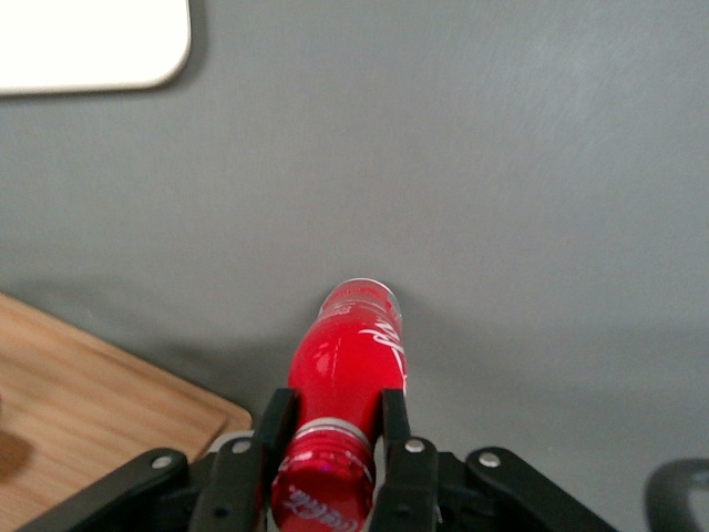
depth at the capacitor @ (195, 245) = Not in the image
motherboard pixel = Motherboard not visible
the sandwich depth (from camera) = Not visible
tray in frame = True
